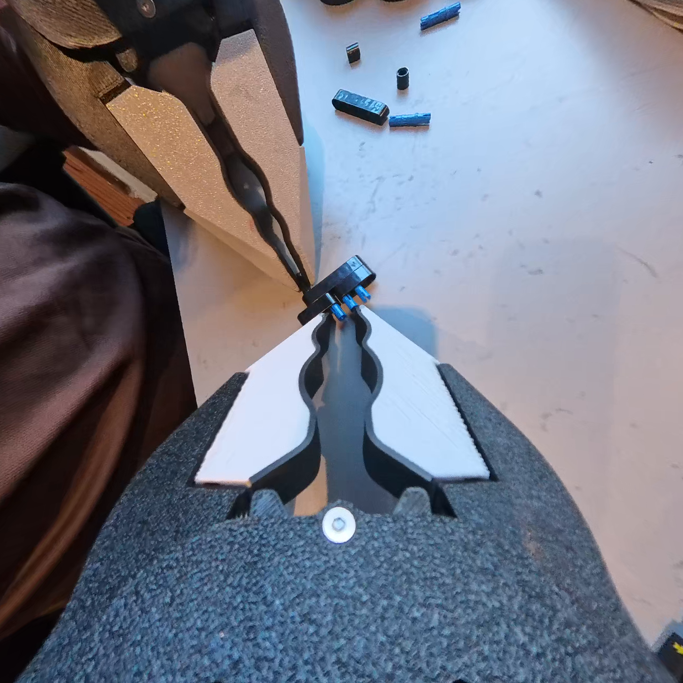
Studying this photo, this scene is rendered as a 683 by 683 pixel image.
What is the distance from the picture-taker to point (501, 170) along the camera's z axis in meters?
0.153

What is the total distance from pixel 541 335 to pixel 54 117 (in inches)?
13.57

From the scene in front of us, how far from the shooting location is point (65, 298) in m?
0.180

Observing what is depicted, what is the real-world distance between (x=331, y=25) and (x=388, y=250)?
0.188 meters

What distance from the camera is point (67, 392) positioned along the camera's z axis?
167 mm

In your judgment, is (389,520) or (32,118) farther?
(32,118)

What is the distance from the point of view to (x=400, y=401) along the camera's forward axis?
0.274ft

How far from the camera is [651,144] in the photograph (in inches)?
5.42

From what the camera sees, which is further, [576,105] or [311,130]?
[311,130]

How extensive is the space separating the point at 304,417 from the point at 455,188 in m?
0.150

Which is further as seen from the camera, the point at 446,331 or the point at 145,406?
the point at 145,406

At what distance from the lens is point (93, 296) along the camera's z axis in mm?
193

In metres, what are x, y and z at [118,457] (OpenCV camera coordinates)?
(-0.148, 0.077, 0.190)

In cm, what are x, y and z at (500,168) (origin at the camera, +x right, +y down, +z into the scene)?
(8.5, -9.2, 15.3)

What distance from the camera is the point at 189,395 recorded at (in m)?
0.240

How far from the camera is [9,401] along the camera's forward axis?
151 mm

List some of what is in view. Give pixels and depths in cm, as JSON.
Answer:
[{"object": "table", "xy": [517, 259], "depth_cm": 14.1}, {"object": "loose black beam", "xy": [360, 106], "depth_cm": 17.5}]

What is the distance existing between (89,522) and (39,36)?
0.244 m
